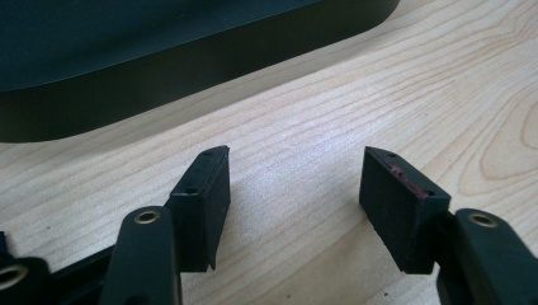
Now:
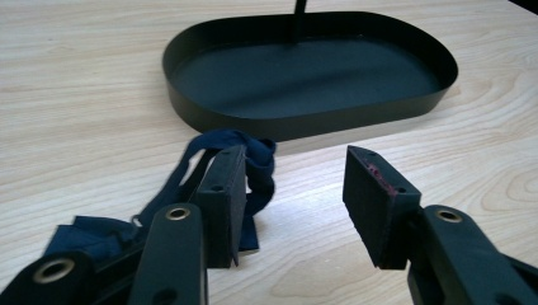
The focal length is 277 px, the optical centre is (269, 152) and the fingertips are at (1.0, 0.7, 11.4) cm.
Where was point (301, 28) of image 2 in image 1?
out of view
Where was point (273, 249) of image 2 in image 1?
out of view
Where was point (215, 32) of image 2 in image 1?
out of view
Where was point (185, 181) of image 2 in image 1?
out of view
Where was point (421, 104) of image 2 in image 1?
[371, 12]
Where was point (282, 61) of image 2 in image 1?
out of view
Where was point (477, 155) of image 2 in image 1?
[467, 80]
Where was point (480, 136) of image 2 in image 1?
[468, 46]
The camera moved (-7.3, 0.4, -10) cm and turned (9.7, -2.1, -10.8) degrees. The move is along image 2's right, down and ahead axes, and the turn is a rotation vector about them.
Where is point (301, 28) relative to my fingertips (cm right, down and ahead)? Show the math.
Match in image 1: out of view, so can't triangulate
Depth by eye: about 31.5 cm
Right of the camera = (x - centre x) * depth / focal length = (301 - 269) * 31.5 / 277 = 3.6 cm
Down from the camera = (y - centre y) * depth / focal length = (28 - 152) * 31.5 / 277 = -14.1 cm
Offset = (right, down, depth) - fingertips = (3.6, -14.1, 31.5) - (1.0, 0.7, 11.4) = (2.6, -14.8, 20.1) cm
Would the fingertips close on that exact spot? no
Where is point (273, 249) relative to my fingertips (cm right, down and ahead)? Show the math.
Match in image 1: out of view, so can't triangulate
Depth by eye: about 17.1 cm
Right of the camera = (x - centre x) * depth / focal length = (273 - 269) * 17.1 / 277 = 0.2 cm
Down from the camera = (y - centre y) * depth / focal length = (249 - 152) * 17.1 / 277 = 6.0 cm
Offset = (right, down, depth) - fingertips = (0.2, 6.0, 17.1) - (1.0, 0.7, 11.4) = (-0.8, 5.3, 5.7) cm
Would the fingertips close on that exact spot? no
